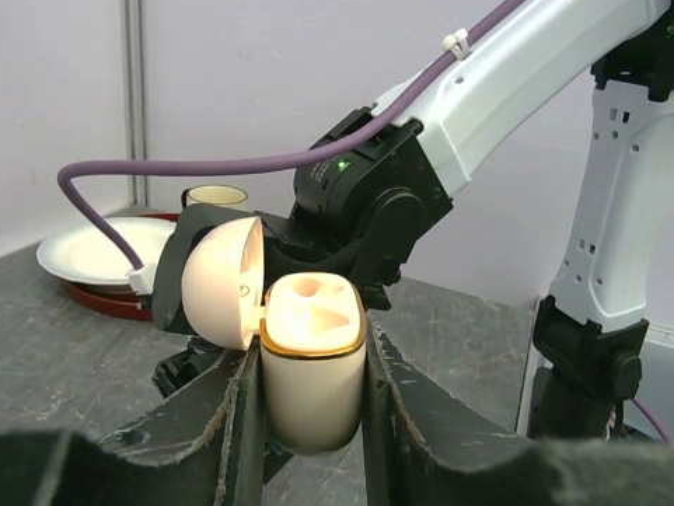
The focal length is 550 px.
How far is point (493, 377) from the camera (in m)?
0.623
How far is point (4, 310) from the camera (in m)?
0.645
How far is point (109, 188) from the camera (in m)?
0.976
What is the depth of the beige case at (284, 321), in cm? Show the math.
Actual size ≈ 5.5 cm
Edges: (213, 229), (359, 419)
Size in the image = √((359 − 213)² + (419 − 229)²) = 240 px
Depth = focal length × actual size / size in the image = 550 × 5.5 / 240 = 12.6 cm
